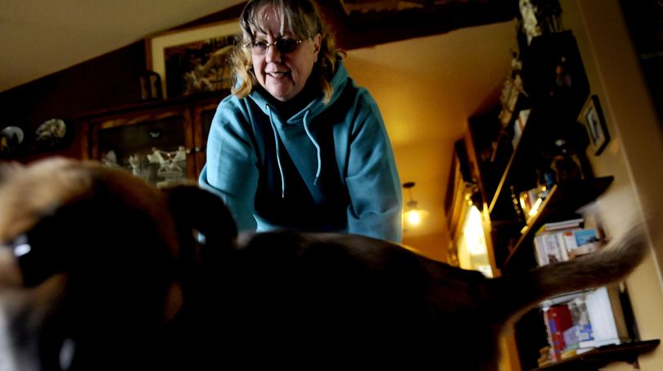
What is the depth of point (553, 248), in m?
2.646
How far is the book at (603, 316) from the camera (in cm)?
222.9
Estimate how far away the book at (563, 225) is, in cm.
262.7
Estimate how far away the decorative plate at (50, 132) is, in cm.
335.4
